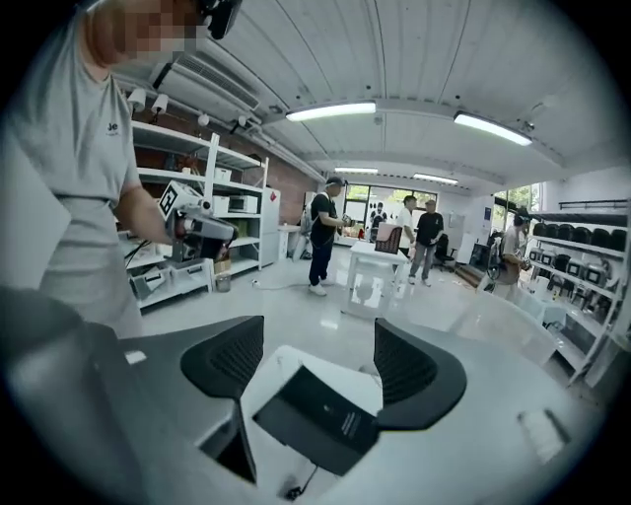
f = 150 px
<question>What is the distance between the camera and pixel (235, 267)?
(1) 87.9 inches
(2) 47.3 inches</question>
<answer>1</answer>
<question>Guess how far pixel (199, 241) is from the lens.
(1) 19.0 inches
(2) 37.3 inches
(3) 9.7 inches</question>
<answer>3</answer>
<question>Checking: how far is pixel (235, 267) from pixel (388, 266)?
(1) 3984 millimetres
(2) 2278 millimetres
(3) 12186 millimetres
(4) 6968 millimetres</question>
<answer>2</answer>
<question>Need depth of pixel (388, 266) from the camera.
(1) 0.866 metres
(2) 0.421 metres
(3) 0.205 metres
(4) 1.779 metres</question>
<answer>4</answer>
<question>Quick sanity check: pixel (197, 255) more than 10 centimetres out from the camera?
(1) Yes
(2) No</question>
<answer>1</answer>
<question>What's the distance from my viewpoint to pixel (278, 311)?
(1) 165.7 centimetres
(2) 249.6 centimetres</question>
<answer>1</answer>
